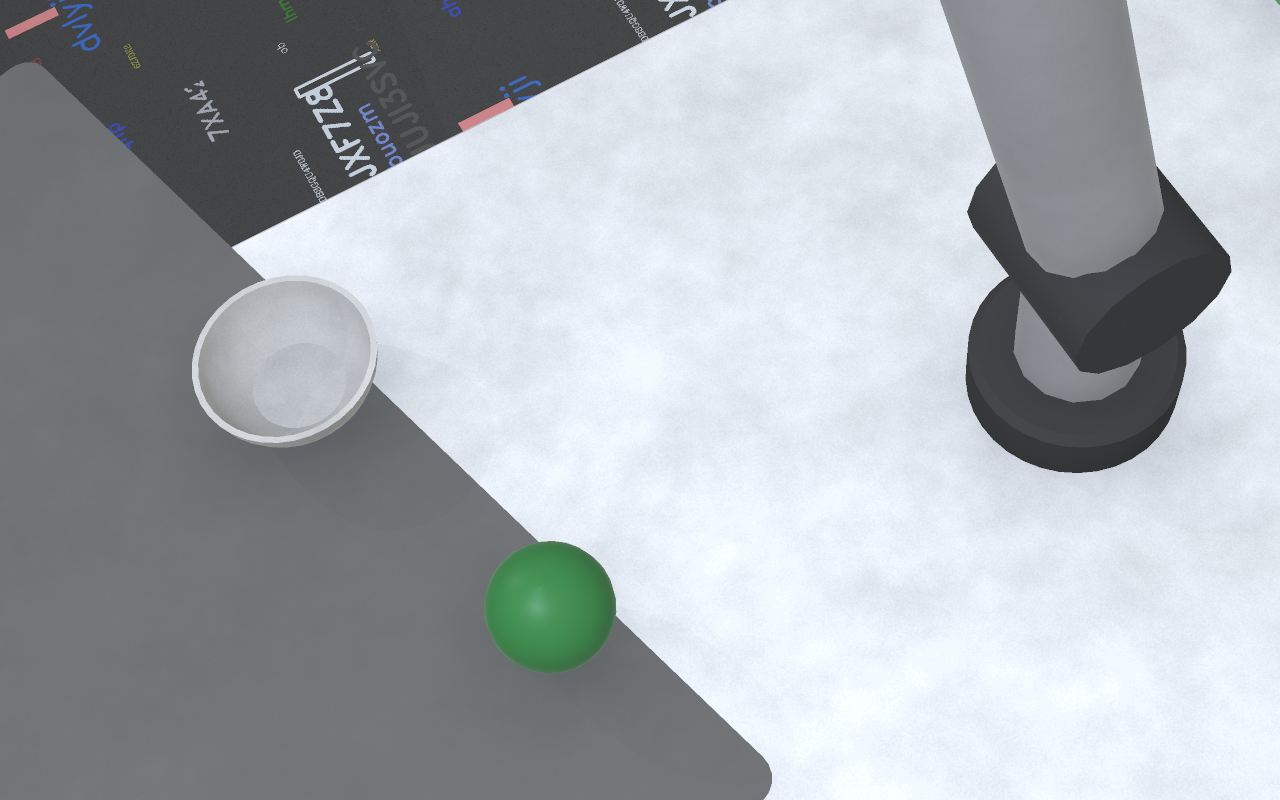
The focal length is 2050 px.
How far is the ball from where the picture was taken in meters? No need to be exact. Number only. 0.85
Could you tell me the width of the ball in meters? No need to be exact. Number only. 0.06
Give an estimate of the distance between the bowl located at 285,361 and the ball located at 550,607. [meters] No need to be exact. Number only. 0.21
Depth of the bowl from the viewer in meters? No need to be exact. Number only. 0.98
